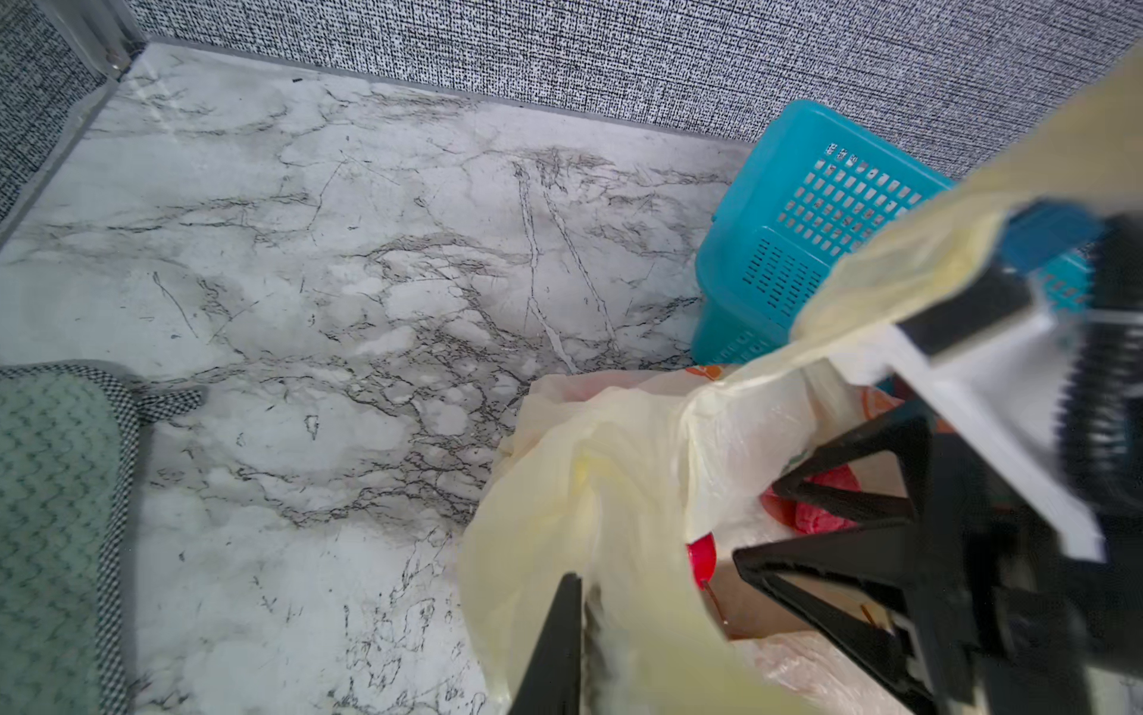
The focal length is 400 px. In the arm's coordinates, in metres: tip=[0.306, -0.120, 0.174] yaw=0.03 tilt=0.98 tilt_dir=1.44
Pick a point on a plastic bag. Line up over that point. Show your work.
Plastic bag: pixel (799, 661)
Where the gripper would land: (585, 590)
Offset right in the image ~ 0.136 m
Offset up in the image ~ -0.029 m
Image right, in the arm's axes = (cos(yaw), sin(yaw)) = (cos(0.03), sin(0.03)) = (1.000, 0.030)
Image up, in the arm's axes = (-sin(yaw), cos(yaw)) = (-0.030, 1.000)
Move = offset right * image right + offset up * image up = 0.136 * (1.000, 0.030) + (-0.029) * (-0.030, 1.000) = (0.137, -0.025) m
Target = tip + move = (0.306, -0.120) + (0.137, -0.025) = (0.443, -0.145) m
Length of the move = sqrt(0.137**2 + (-0.025)**2) = 0.139 m
Lined up to begin with (within 0.02 m)? 0.139 >= 0.02, so no
